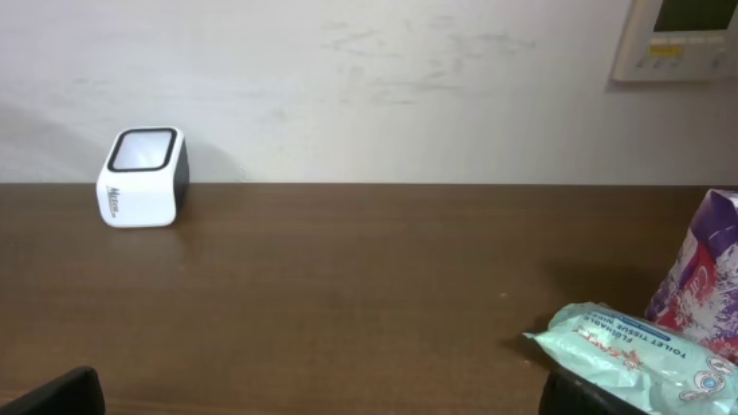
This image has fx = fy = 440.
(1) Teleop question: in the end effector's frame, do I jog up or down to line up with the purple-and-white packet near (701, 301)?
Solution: down
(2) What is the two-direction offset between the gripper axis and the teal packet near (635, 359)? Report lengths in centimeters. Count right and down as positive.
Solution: (21.2, 12.6)
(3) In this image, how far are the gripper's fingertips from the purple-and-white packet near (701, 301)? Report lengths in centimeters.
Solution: 31.3
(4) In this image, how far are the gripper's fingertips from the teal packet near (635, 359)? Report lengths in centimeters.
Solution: 29.2
